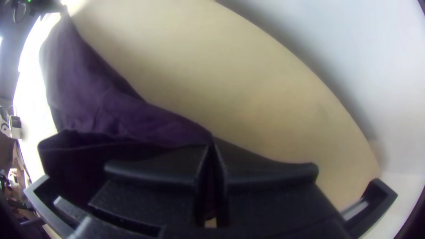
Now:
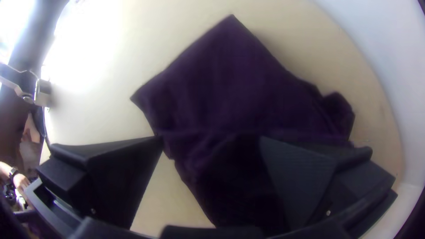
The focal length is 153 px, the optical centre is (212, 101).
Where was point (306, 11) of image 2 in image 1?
[189, 7]
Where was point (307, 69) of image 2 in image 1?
[172, 83]
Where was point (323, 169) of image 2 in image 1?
on the gripper
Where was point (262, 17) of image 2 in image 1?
[132, 35]
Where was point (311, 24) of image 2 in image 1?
[191, 20]
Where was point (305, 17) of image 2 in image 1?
[185, 15]
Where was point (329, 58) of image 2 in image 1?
[210, 59]
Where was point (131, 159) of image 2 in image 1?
on the gripper
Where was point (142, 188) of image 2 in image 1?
on the gripper
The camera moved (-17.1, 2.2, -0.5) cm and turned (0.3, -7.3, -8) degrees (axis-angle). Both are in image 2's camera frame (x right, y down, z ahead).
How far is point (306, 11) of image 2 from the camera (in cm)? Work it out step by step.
In image 1: (189, 7)
Lens distortion: too large to triangulate
Estimated depth ≈ 21.6 cm
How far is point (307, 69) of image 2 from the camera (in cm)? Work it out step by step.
In image 1: (172, 83)
Lens distortion: too large to triangulate
Estimated depth ≈ 19.8 cm
